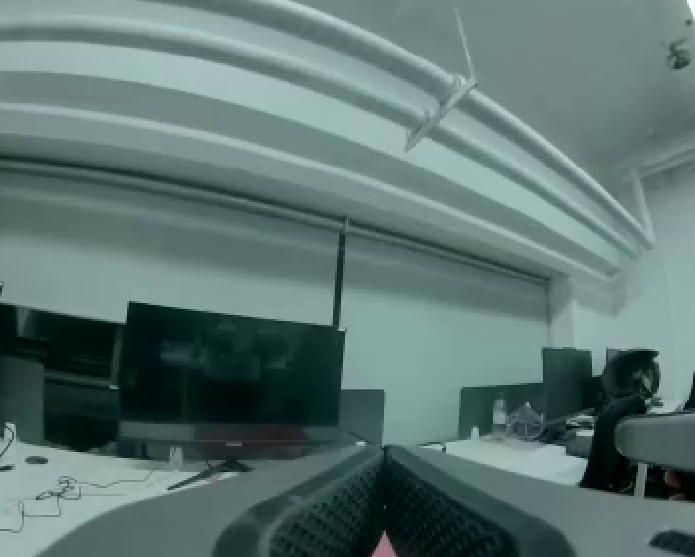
(1) What distance separates the surface at <357, 250> from the camera?
1) 0.37 m
2) 1.57 m
3) 0.77 m
4) 3.23 m
Solution: 2
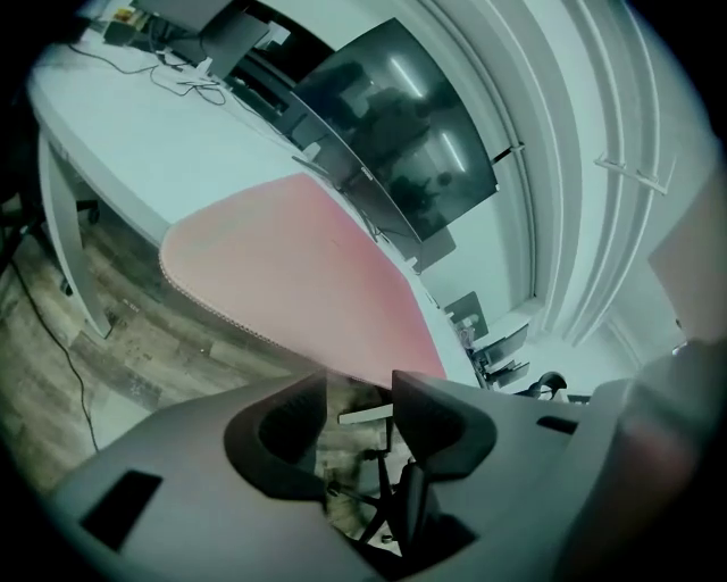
(2) What distance separates the surface at <453, 293> from the camera?
1) 1.46 m
2) 5.82 m
3) 2.91 m
Solution: 1
